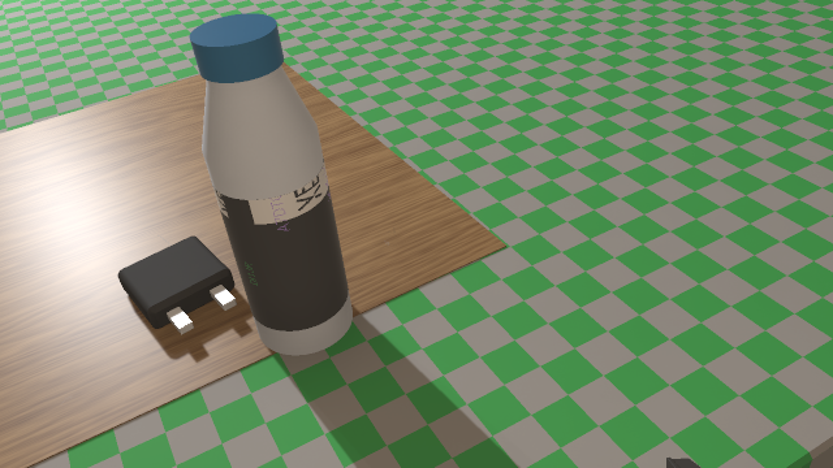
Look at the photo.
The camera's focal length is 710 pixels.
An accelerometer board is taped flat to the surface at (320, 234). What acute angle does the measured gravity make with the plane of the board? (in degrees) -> 0
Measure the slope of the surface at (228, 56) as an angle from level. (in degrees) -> 90
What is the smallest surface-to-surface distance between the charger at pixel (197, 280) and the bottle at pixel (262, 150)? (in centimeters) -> 1
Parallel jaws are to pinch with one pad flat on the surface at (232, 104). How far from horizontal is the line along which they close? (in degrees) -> 18
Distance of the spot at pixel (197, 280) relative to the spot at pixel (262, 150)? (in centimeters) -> 11
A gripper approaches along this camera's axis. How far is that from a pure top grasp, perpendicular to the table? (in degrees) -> 53
